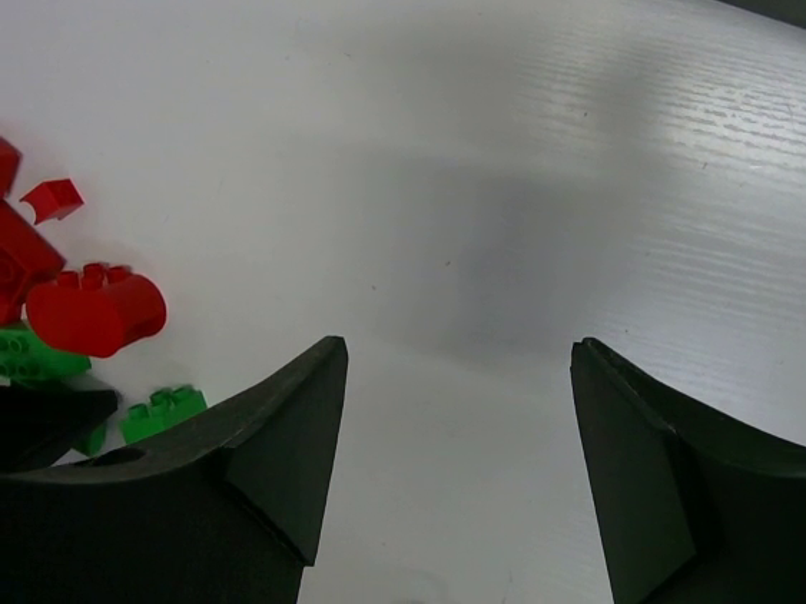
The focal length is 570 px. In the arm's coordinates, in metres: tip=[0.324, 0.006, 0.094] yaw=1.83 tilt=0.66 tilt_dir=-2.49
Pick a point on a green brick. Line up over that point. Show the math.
Green brick: at (30, 361)
Spot straight below the gripper: (528, 256)
Error right in the picture: about -0.287 m
Error up in the picture: about -0.076 m
Picture right, in the arm's axes = (cos(yaw), sin(yaw)) = (cos(1.83), sin(1.83)) = (-0.256, 0.967)
Picture up, in the arm's axes = (-sin(yaw), cos(yaw)) = (-0.967, -0.256)
Move = error right * picture right + error up * picture up = -0.287 * (-0.256, 0.967) + (-0.076) * (-0.967, -0.256) = (0.147, -0.258) m
Target = tip + move = (0.324, 0.006) + (0.147, -0.258) = (0.471, -0.252) m
Length of the move = sqrt(0.147^2 + (-0.258)^2) = 0.297 m
Already lined up (within 0.02 m)? 0.297 >= 0.02, so no
